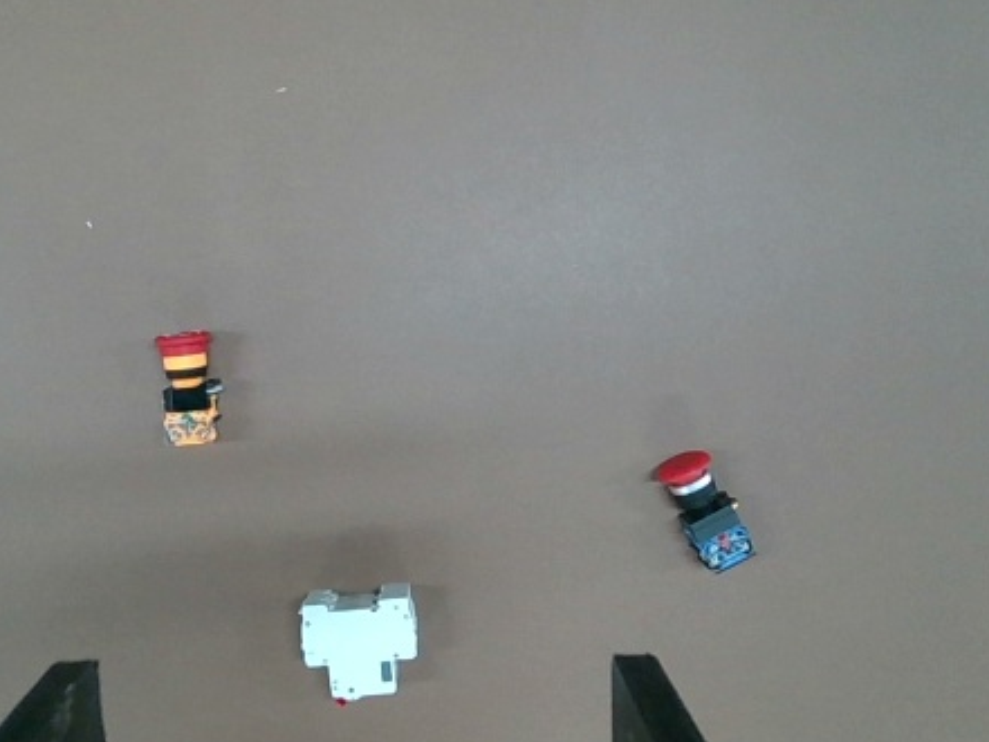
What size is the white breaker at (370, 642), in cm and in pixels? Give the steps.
Real size: about 7.7 cm
Opposite edges: (304, 649), (415, 638)
Size in the image = sqrt((415 - 304)^2 + (649 - 638)^2) = 112 px
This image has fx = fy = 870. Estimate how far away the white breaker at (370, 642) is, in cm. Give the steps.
Depth = focal length * real size / size in the image = 870 * 7.7 / 112 = 59.8 cm
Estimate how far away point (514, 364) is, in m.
0.61
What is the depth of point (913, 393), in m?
0.61
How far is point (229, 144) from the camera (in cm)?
61.3
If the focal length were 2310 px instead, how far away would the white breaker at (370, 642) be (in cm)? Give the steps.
Depth = focal length * real size / size in the image = 2310 * 7.7 / 112 = 158.8 cm
